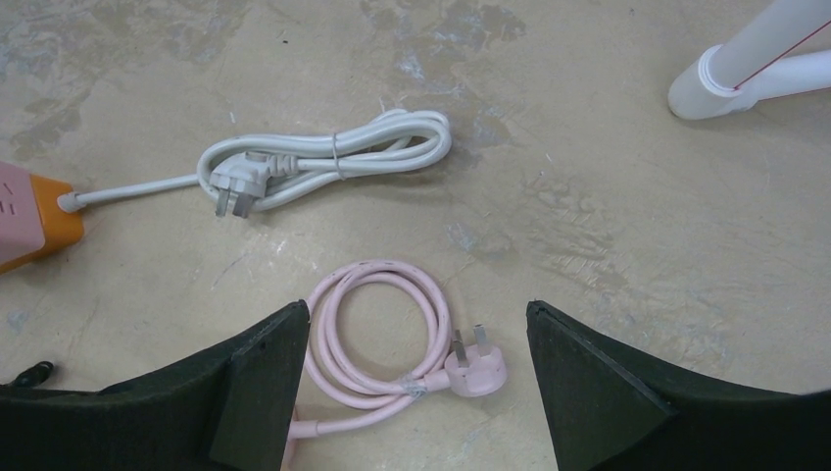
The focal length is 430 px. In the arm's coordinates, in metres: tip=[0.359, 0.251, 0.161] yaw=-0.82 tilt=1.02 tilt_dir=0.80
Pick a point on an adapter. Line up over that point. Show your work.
Adapter: at (41, 230)
Going straight down, the gripper lands at: (434, 323)
Offset right in the picture: about -0.259 m
Offset up in the picture: about 0.060 m
Picture right, in the arm's axes = (cos(yaw), sin(yaw)) = (cos(-0.82), sin(-0.82)) = (0.682, -0.731)
Picture up, in the arm's axes = (-sin(yaw), cos(yaw)) = (0.731, 0.682)
Move = offset right * picture right + offset up * picture up = -0.259 * (0.682, -0.731) + 0.060 * (0.731, 0.682) = (-0.133, 0.230) m
New position = tip + move = (0.359, 0.251) + (-0.133, 0.230) = (0.226, 0.481) m
Distance to move = sqrt((-0.133)^2 + 0.230^2) = 0.266 m
Lined up before moving (within 0.02 m)? 0.266 >= 0.02, so no
